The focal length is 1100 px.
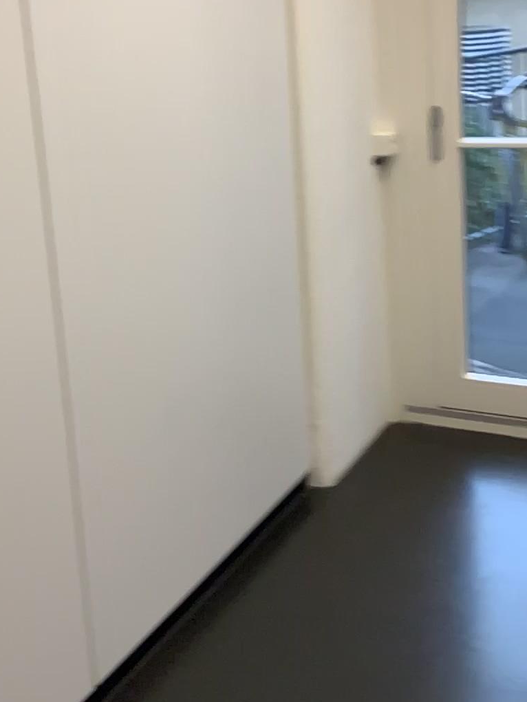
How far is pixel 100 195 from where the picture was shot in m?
2.23

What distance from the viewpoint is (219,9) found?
8.54 feet

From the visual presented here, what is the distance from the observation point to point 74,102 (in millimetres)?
2129

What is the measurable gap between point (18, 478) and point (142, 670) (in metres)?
0.66

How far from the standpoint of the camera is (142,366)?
8.08ft

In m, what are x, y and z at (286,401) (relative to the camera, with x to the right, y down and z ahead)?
(0.06, 0.14, 3.17)

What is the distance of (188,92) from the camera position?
8.23ft

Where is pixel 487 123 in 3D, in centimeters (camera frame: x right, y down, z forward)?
(72, -73, 350)

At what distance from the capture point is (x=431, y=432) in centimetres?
367

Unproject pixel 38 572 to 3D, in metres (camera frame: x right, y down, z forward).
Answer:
(-0.44, 0.43, 2.20)

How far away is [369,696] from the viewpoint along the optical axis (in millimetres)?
2403

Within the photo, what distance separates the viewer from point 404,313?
3.63 meters

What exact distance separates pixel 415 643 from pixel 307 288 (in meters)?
1.03

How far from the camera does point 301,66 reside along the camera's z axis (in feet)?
9.75
